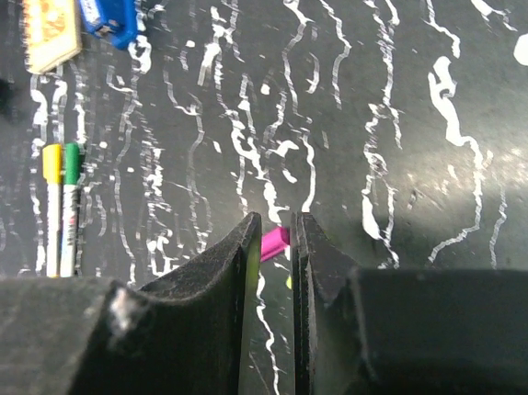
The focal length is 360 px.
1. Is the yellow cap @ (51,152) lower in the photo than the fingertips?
no
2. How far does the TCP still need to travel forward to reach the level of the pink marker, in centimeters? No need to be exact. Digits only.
4
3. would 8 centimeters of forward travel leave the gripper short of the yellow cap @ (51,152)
yes
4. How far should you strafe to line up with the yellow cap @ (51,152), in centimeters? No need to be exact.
left: 24
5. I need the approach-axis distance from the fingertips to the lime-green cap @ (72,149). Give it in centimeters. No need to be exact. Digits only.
17
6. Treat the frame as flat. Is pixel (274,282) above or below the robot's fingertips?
below
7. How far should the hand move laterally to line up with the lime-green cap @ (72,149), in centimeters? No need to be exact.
left: 21
